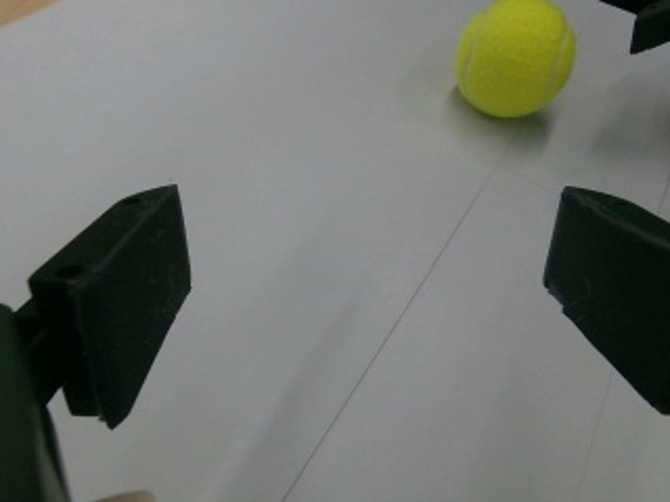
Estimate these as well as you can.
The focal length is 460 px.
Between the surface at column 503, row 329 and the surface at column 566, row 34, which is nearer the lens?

surface at column 503, row 329

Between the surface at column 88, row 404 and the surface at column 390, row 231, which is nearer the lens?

surface at column 88, row 404

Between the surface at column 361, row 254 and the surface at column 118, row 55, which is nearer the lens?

surface at column 361, row 254

